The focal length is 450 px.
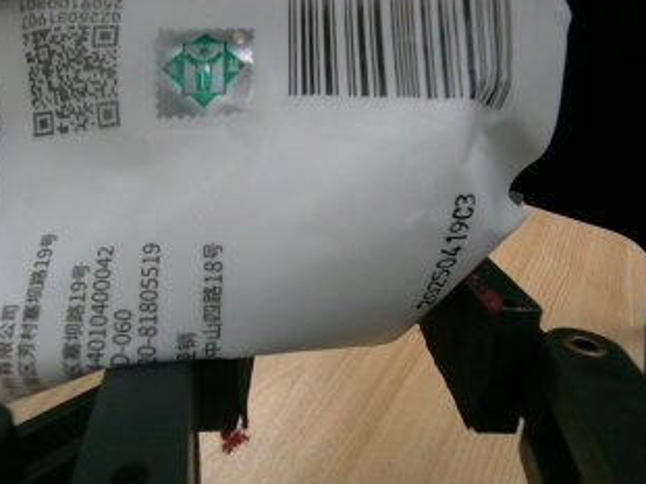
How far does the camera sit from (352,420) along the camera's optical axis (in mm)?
182

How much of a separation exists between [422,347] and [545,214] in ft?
0.59

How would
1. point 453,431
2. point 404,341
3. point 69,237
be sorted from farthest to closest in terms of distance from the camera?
1. point 404,341
2. point 453,431
3. point 69,237

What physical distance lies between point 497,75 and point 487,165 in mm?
12

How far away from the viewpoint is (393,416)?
0.610ft

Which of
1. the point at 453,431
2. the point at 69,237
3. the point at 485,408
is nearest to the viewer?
the point at 69,237

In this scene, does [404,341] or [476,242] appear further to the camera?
[404,341]

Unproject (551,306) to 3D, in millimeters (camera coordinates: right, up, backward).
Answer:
(124, -35, -252)

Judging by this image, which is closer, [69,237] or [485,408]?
[69,237]

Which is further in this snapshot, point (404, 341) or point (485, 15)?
point (404, 341)

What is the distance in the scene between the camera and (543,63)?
2.49 inches

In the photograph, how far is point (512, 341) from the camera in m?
0.07

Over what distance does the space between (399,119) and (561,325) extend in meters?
0.22

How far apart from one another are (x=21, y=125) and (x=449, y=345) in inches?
2.97

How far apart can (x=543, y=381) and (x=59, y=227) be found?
71 millimetres

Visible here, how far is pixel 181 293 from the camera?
0.05 metres

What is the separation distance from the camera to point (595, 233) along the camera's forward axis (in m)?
0.32

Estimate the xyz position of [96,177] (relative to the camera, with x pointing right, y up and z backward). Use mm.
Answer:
(-28, 8, -55)

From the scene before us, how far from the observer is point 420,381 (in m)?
0.20

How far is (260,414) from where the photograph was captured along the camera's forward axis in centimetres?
18.0

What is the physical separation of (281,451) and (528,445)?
0.383ft

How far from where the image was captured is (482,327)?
0.238 ft

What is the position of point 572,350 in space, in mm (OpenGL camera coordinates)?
(37, -16, -69)
